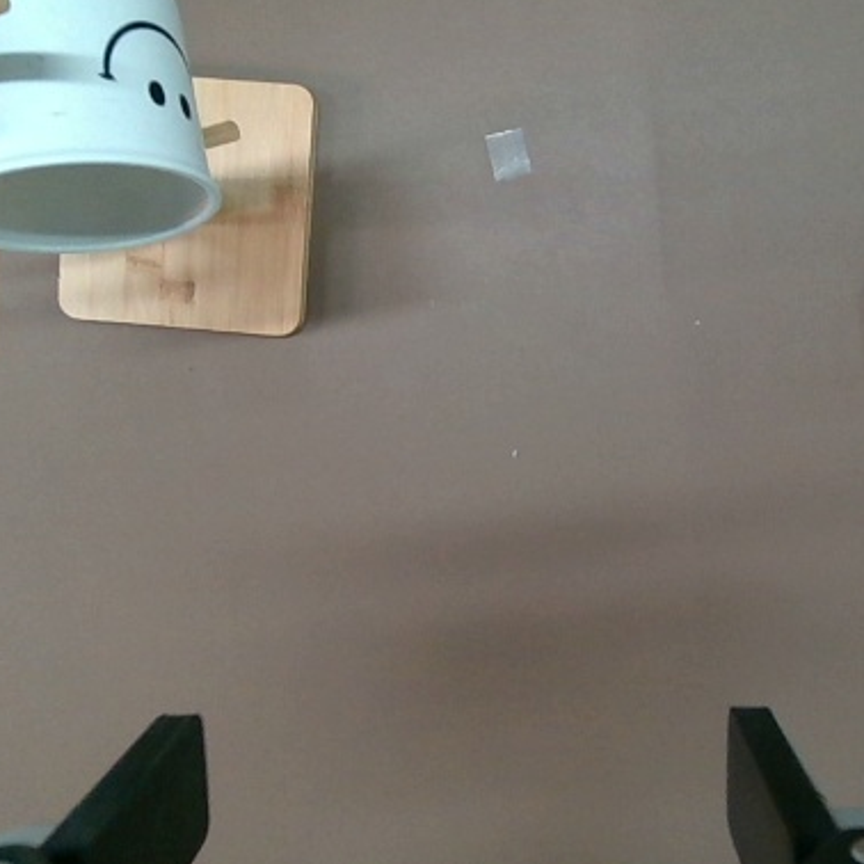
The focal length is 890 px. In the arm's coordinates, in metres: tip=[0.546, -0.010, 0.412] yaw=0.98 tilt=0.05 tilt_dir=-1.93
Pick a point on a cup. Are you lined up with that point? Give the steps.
Cup: at (60, 129)
Going straight down, the gripper lands at: (545, 428)
Gap right in the image ≈ -0.146 m
Gap up in the image ≈ 0.138 m
Image right, in the arm's axes = (cos(yaw), sin(yaw)) = (cos(0.98), sin(0.98)) = (0.557, 0.830)
Image up, in the arm's axes = (-sin(yaw), cos(yaw)) = (-0.830, 0.557)
Move = gap right · image right + gap up · image up = -0.146 · (0.557, 0.830) + 0.138 · (-0.830, 0.557) = (-0.196, -0.044) m
New position = tip + move = (0.546, -0.010) + (-0.196, -0.044) = (0.350, -0.054) m
Length of the move = √((-0.196)² + (-0.044)²) = 0.201 m
Lined up (within 0.02 m)? 0.201 ≥ 0.02, so no
